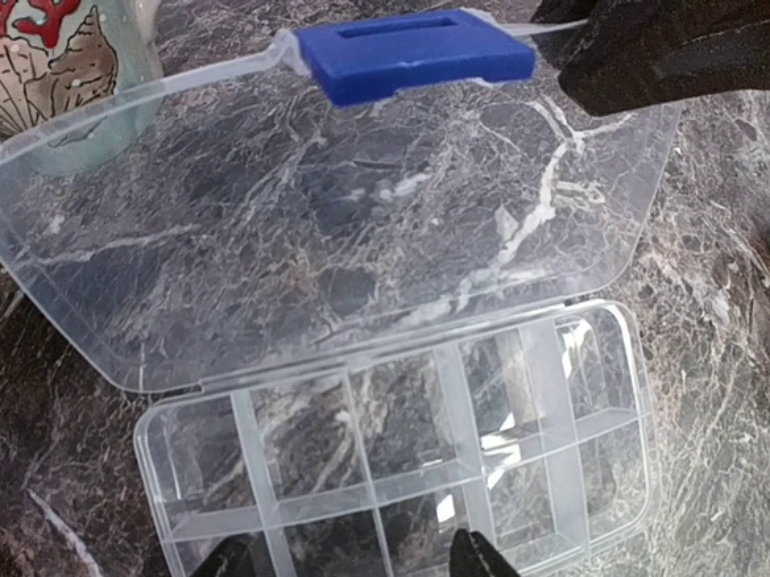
Going sideways from the right border of the picture to the blue latch, would the path cross the mug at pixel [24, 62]'s horizontal position?
no
If the camera moved only as far as the blue latch is away, would it still fall short of the mug?
yes
If the blue latch had been mistakenly moved to exactly where the mug is, which way would it need to go back in the image, right or left?
right
If this scene were split into depth-ordered layers for compositing, would the layer for the blue latch sit below the layer for the mug?
no
